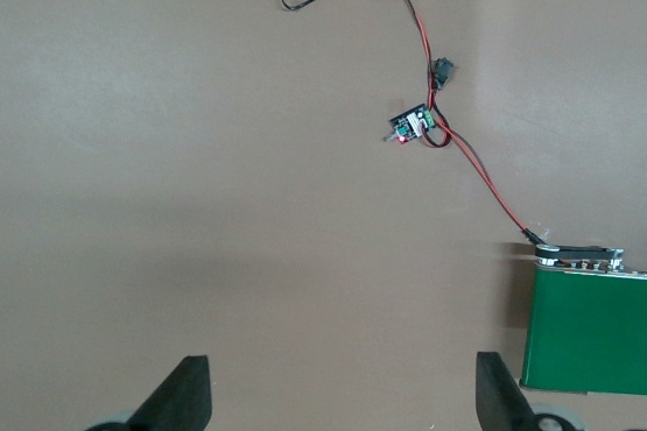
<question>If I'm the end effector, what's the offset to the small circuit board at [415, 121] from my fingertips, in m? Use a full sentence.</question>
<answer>Relative to the jaws and in their own frame, the small circuit board is 0.062 m right, 0.117 m up and 0.422 m forward.</answer>
